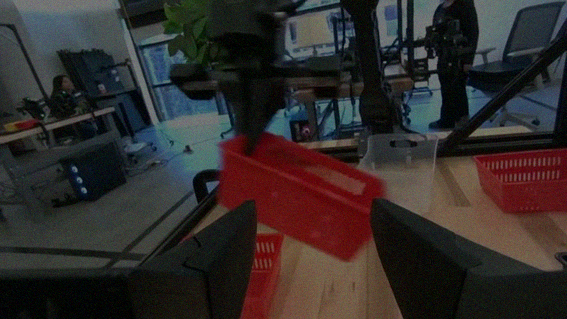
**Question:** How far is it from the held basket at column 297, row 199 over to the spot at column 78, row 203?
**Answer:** Around 359 cm.

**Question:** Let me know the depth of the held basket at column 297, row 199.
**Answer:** Around 23 cm.

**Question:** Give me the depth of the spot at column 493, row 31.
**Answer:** Around 329 cm.

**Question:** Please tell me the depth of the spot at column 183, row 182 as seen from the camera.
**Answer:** Around 306 cm.

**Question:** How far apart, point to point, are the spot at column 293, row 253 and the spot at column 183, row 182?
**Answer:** Around 285 cm.

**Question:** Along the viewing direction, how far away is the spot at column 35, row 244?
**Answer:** Around 236 cm.

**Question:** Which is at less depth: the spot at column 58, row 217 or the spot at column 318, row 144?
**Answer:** The spot at column 318, row 144.

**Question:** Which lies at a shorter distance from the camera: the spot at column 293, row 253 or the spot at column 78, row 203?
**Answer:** The spot at column 293, row 253.

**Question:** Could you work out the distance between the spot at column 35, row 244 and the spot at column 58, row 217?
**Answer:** Around 48 cm.

